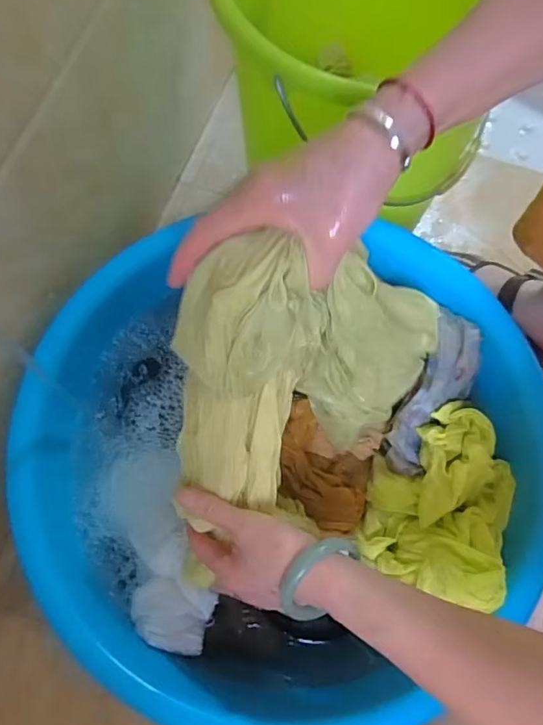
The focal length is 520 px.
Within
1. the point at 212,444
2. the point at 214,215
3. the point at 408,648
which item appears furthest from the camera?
the point at 212,444

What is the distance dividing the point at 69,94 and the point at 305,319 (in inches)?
12.01

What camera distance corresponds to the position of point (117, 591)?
460mm

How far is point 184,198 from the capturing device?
776mm

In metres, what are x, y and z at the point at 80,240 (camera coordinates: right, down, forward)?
(-0.203, -0.124, 0.567)

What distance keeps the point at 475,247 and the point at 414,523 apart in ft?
1.451

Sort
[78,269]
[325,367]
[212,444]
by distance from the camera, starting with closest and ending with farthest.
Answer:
[212,444], [325,367], [78,269]

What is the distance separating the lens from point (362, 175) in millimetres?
306

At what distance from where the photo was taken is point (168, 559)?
47.5 cm

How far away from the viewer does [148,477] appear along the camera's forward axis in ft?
1.678

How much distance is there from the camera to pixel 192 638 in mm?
452

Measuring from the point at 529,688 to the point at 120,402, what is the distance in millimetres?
425

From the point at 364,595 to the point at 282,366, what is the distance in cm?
16.2

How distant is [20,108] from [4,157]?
3.9cm

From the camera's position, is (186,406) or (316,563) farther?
(186,406)

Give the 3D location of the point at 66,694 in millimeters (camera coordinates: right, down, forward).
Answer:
(-218, 355, 522)

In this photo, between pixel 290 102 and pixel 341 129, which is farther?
pixel 290 102

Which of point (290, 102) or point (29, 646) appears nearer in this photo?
point (290, 102)

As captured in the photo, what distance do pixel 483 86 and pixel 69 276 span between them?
0.420m

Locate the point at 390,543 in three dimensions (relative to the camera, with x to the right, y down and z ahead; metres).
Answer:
(0.113, 0.175, 0.483)

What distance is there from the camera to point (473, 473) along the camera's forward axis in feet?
1.512

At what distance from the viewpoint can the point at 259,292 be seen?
0.330m

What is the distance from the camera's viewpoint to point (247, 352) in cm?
34.4
